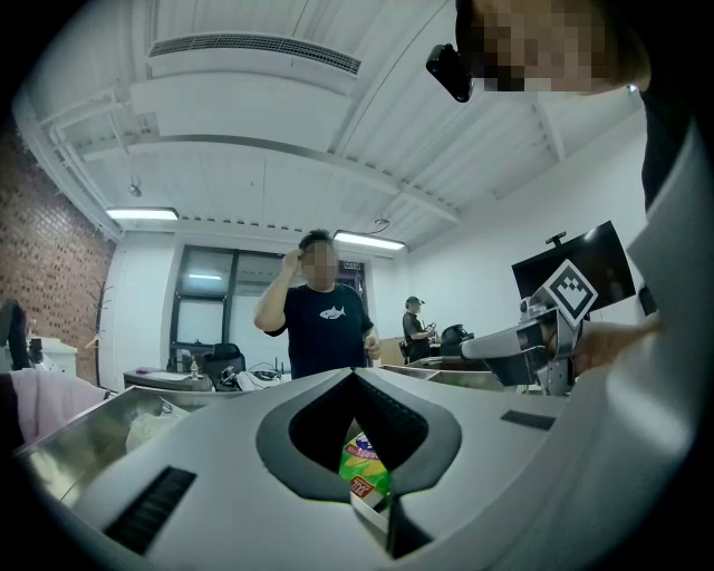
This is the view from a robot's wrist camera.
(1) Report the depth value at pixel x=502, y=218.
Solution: In camera coordinates, pixel x=502, y=218 has a depth of 2.06 metres.
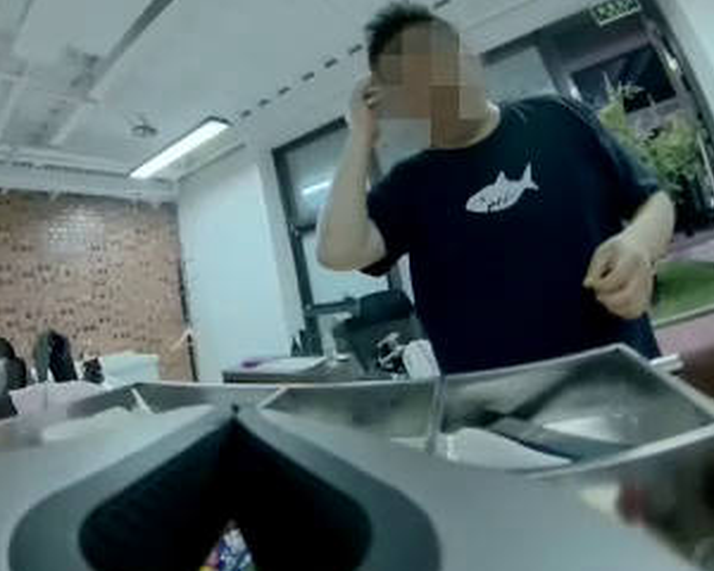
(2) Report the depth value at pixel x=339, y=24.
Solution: In camera coordinates, pixel x=339, y=24 has a depth of 2.23 metres.
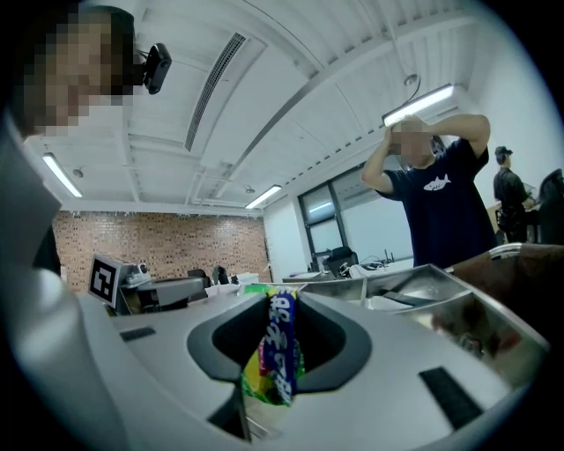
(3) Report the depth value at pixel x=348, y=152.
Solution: In camera coordinates, pixel x=348, y=152 has a depth of 2.39 metres.
